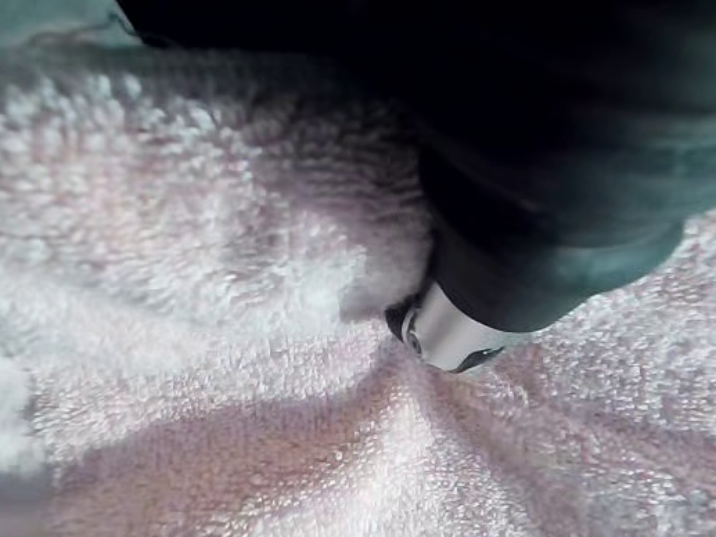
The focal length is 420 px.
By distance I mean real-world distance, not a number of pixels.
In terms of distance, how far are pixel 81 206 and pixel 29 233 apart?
0.045ft

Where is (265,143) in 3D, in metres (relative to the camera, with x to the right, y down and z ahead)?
(-0.020, -0.028, 0.096)

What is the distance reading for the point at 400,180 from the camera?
0.095m

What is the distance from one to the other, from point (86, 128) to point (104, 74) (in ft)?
0.039

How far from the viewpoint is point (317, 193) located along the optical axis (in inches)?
3.85

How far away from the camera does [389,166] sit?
9.6 cm

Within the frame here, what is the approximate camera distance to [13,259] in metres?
0.106

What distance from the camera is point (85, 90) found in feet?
0.305

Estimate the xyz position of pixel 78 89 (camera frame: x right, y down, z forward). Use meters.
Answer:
(-0.057, -0.036, 0.093)

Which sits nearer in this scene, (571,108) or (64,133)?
(571,108)

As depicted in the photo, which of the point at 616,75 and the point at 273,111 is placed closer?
the point at 616,75

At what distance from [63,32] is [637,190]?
117 mm

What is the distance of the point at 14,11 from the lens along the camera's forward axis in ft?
0.407

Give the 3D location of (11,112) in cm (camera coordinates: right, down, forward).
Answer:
(-7.0, -3.2, 9.3)

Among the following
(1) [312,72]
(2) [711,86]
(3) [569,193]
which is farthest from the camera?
(1) [312,72]

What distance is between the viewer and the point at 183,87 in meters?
0.094

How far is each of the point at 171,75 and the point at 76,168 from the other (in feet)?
0.094

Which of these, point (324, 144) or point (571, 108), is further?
point (324, 144)

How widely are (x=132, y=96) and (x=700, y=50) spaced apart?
0.100 metres

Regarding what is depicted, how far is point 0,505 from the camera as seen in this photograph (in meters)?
0.127

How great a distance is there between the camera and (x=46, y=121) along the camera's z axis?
0.094 metres

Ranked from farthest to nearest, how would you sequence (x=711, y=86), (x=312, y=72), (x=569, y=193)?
(x=312, y=72) → (x=569, y=193) → (x=711, y=86)

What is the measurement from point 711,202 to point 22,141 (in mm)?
134
